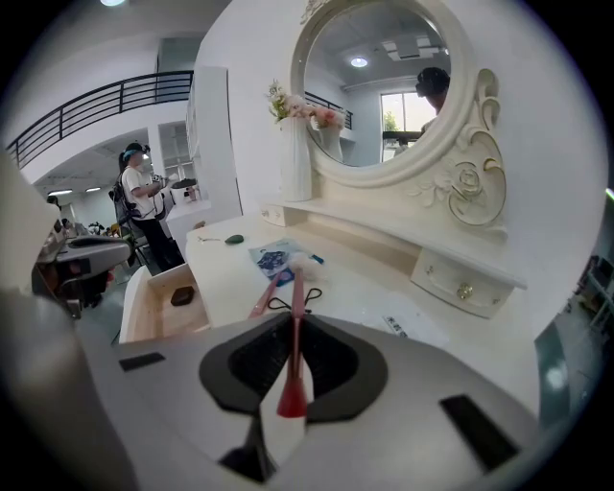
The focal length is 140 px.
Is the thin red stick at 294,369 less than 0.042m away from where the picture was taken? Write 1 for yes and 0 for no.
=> 0
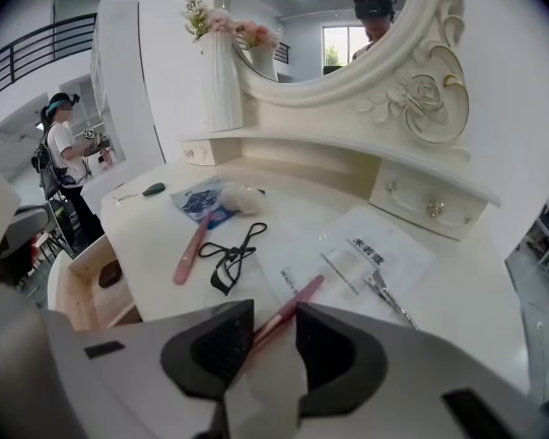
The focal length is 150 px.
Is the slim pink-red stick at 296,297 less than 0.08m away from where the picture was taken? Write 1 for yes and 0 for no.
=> 0
